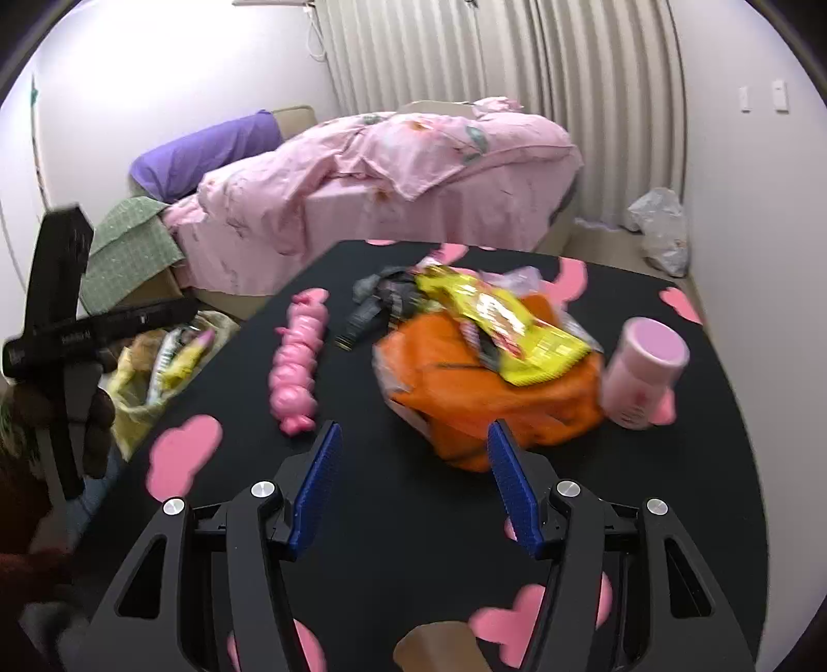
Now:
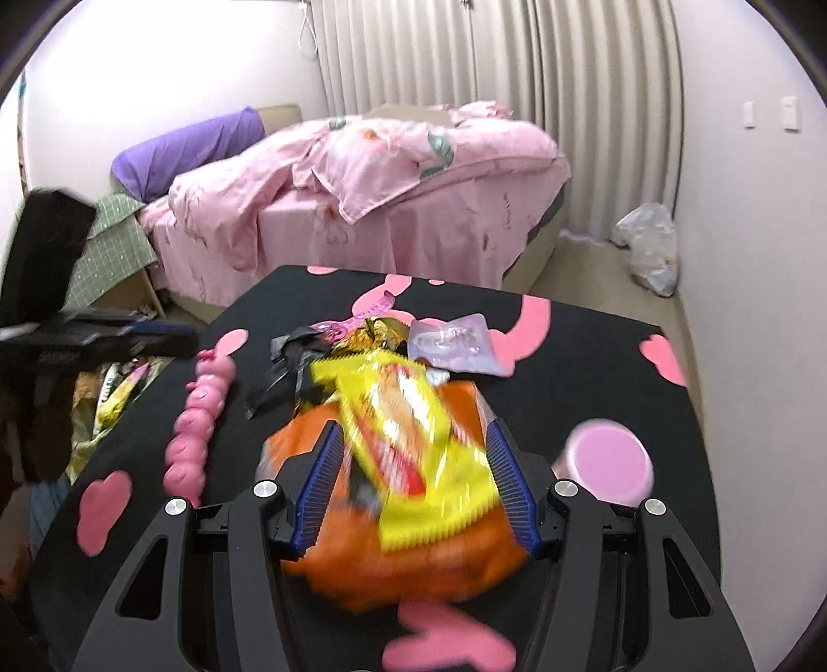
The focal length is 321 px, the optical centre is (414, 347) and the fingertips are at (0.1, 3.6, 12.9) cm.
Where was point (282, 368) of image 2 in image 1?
[371, 305]
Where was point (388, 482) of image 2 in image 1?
[502, 347]
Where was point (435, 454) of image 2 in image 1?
[526, 336]
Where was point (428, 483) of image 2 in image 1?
[527, 352]
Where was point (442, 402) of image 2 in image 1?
[525, 307]
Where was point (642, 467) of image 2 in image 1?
[681, 347]
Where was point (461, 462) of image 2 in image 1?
[548, 339]
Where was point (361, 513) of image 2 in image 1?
[486, 368]
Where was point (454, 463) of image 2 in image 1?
[543, 340]
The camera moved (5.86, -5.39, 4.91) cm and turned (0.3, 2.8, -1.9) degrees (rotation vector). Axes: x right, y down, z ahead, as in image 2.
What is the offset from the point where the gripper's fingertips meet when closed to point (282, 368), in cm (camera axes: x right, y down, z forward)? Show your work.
In image 1: (371, 305)
Lens distortion: too large to triangulate
Depth by eye ~ 24.5 cm
Right of the camera ~ -10.7 cm
Down from the camera ~ 1.8 cm
Offset = (right, down, depth) - fingertips = (-10.7, 1.8, 24.5) - (0.1, 3.6, 12.9) = (-10.8, -1.8, 11.6) cm
Between the fingers? no
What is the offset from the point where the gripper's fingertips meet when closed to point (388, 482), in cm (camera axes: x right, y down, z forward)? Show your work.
In image 1: (502, 347)
Lens distortion: small
Corrected for the turn = (502, 347) rotated by (-0.3, -2.8, 1.9) degrees = (485, 351)
Disparity in y = 351 - 482 = -131 px
Pixels from centre = 351 - 347 = 4 px
Depth = (focal length * move down - pixels from centre * move ahead) / disparity = (321 * (-5.39) - 4 * 4.91) / (-131) = (-1730.19 - 19.64) / (-131) = -1749.83 / (-131) = 13.4 cm
Right of the camera ~ -1.1 cm
Down from the camera ~ 6.0 cm
Offset = (right, down, depth) - fingertips = (-1.1, 6.0, 13.4) - (0.1, 3.6, 12.9) = (-1.2, 2.4, 0.5) cm
Between the fingers? no
